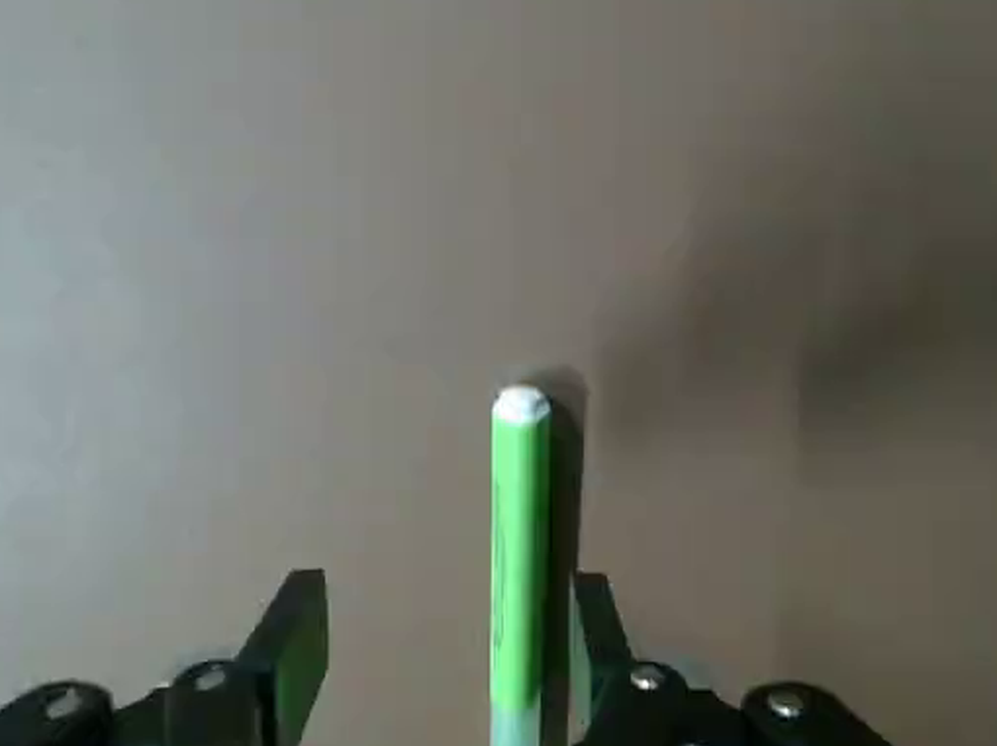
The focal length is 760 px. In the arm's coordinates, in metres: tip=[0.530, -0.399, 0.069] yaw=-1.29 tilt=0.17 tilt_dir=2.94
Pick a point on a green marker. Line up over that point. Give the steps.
Green marker: pixel (522, 568)
Going straight down, the gripper lands at: (479, 472)
Error right in the image ≈ 0.013 m
Error up in the image ≈ -0.024 m
Image right, in the arm's axes = (cos(yaw), sin(yaw)) = (cos(-1.29), sin(-1.29)) = (0.277, -0.961)
Image up, in the arm's axes = (-sin(yaw), cos(yaw)) = (0.961, 0.277)
Move = error right × image right + error up × image up = 0.013 × (0.277, -0.961) + (-0.024) × (0.961, 0.277) = (-0.019, -0.019) m
Target = tip + move = (0.530, -0.399) + (-0.019, -0.019) = (0.511, -0.418) m
Distance to move = √((-0.019)² + (-0.019)²) = 0.027 m
Lined up to begin with (within 0.02 m)? 0.027 ≥ 0.02, so no
